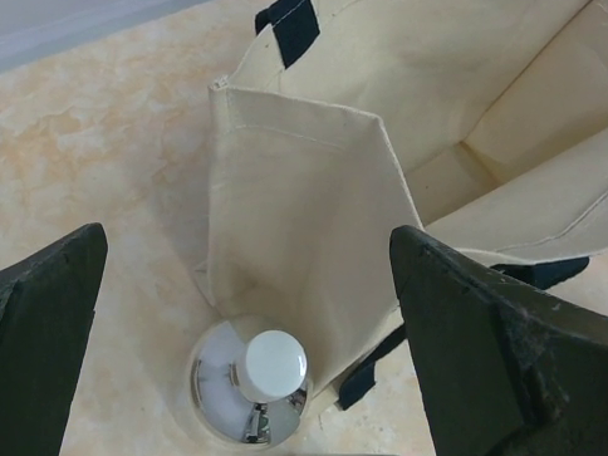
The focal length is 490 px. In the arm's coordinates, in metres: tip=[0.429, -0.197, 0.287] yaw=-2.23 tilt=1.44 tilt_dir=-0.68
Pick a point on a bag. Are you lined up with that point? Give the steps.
Bag: at (339, 138)
Going straight down, the gripper lands at: (207, 350)
Offset right in the picture: about 0.046 m
Offset up in the picture: about 0.068 m
Picture right, in the arm's axes = (cos(yaw), sin(yaw)) = (cos(-2.23), sin(-2.23)) = (-0.612, -0.790)
Picture up, in the arm's axes = (-sin(yaw), cos(yaw)) = (0.790, -0.612)
Move = offset right * picture right + offset up * picture up = 0.046 * (-0.612, -0.790) + 0.068 * (0.790, -0.612) = (0.026, -0.078) m
Goal = tip + move = (0.429, -0.197) + (0.026, -0.078) = (0.455, -0.275) m
Distance to move = sqrt(0.026^2 + (-0.078)^2) = 0.082 m
Lined up (within 0.02 m)? 0.082 >= 0.02, so no
